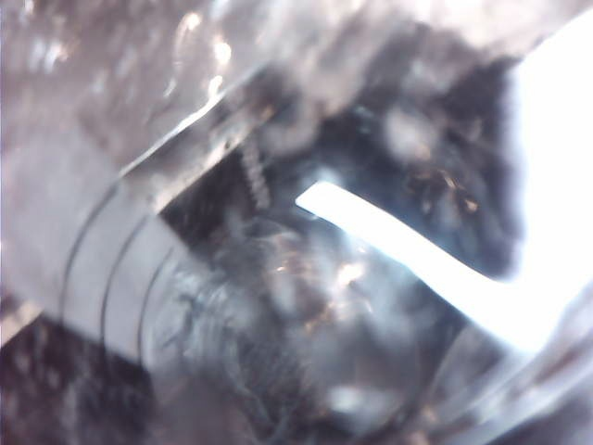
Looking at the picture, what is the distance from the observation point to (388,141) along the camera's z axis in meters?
0.177

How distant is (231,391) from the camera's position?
5.17 inches

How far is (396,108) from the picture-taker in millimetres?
187

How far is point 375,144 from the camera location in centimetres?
17.7

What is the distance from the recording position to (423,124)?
181mm

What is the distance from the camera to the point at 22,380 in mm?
138

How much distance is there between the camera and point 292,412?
0.126 m

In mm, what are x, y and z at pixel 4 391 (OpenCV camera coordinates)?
(-97, 56, 137)

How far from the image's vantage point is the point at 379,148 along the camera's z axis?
17.6 centimetres

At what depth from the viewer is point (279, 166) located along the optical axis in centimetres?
17.6
